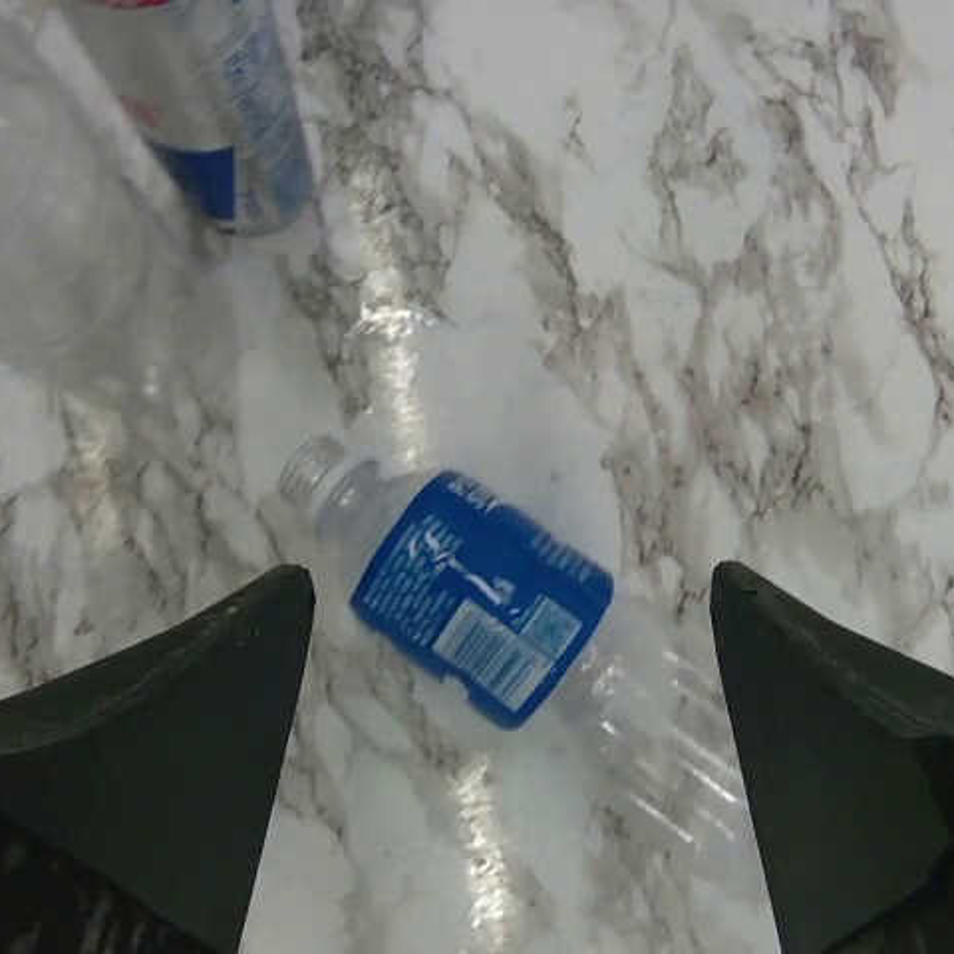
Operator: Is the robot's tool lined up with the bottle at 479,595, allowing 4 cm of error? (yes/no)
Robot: no
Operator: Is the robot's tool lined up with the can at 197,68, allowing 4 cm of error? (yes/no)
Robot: no
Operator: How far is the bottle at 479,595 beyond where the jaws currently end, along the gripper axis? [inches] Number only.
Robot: 1.9
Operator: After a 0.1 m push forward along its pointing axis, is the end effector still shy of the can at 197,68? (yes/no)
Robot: yes
